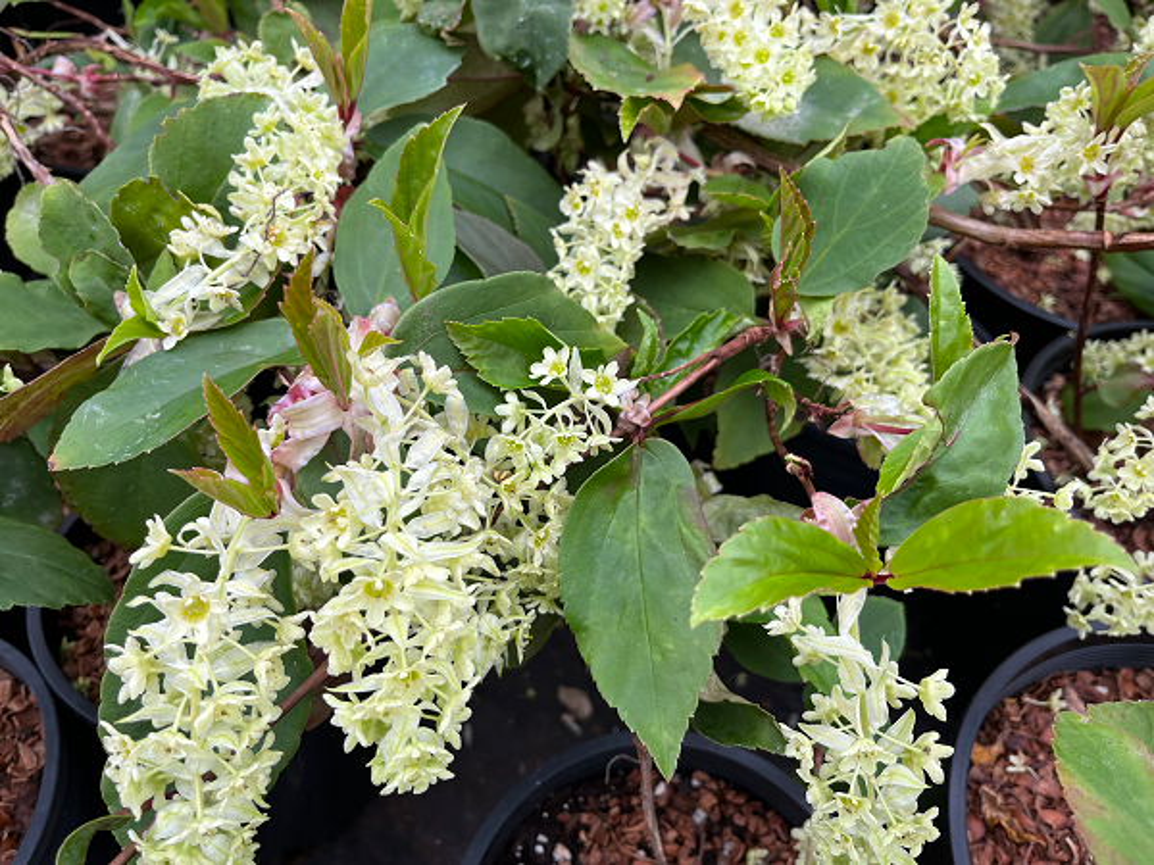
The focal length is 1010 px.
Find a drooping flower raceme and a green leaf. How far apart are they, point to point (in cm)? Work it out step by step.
Drooping flower raceme: at (256, 197), depth ≈ 31.1 cm
Green leaf: at (641, 593), depth ≈ 29.3 cm
Offset in the image plane ≈ 16.7 cm
Depth offset = 31.1 - 29.3 = 1.8 cm
Straight-line distance = √(offset in the image plane² + depth offset²) = √(16.7² + 1.8²) = 16.8 cm
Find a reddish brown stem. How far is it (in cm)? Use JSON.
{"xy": [1085, 320], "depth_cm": 42.4}
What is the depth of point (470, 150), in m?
0.402
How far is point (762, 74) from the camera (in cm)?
35.3
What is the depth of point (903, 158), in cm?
34.1
